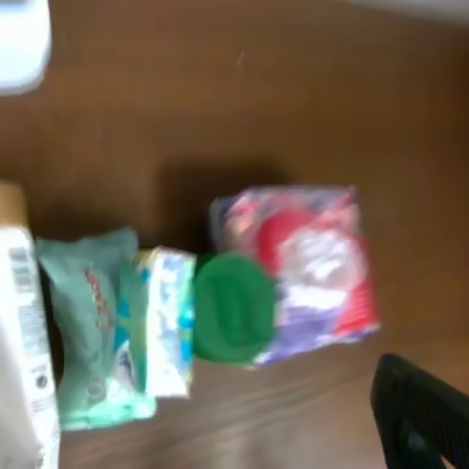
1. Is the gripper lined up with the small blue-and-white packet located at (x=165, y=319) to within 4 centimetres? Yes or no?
no
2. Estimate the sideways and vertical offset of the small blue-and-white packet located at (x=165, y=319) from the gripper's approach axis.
0.5 centimetres to the left, 7.3 centimetres down
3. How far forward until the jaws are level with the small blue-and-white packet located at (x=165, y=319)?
~11.4 centimetres
